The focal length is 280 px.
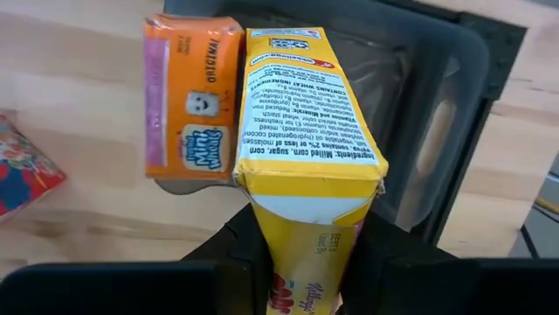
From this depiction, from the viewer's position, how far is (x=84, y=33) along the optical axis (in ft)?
0.738

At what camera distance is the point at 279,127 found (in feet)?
0.235

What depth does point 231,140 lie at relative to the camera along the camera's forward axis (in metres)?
0.122

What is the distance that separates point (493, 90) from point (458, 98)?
0.028 m

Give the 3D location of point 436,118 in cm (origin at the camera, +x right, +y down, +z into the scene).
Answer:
(14.8, -3.5, 26.6)

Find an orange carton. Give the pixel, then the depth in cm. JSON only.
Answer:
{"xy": [189, 96], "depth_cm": 11.6}

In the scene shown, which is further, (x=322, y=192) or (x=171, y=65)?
(x=171, y=65)

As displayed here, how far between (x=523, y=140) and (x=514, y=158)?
2.1 cm

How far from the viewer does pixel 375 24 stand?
231 millimetres

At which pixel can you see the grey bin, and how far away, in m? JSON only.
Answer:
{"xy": [454, 131], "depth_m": 0.264}

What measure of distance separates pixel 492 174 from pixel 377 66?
178mm

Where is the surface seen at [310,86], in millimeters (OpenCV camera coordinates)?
(10, -21, 89)

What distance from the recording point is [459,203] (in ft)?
1.009

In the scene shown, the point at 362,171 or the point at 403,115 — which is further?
the point at 403,115

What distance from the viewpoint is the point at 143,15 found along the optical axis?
0.226m

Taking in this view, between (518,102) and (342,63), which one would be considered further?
(518,102)

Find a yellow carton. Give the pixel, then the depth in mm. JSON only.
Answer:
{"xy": [305, 122], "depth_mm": 73}

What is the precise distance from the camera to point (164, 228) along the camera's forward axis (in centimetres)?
28.0

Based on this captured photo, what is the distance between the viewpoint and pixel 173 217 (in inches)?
10.94

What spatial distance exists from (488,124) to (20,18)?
42.2 centimetres
